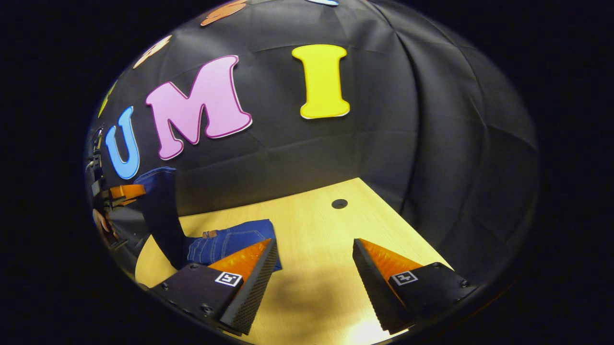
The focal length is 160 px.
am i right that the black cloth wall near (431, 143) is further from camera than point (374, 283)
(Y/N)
Y.
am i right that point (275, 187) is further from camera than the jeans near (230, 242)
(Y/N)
Y.
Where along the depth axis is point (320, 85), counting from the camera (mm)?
Somewhere near 405 millimeters.
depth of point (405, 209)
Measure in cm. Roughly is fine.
65 centimeters from the camera.
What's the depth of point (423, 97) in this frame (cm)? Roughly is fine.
The depth is 39 centimeters.
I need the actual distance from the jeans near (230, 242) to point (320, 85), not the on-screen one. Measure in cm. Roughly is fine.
It comes to 60 centimeters.
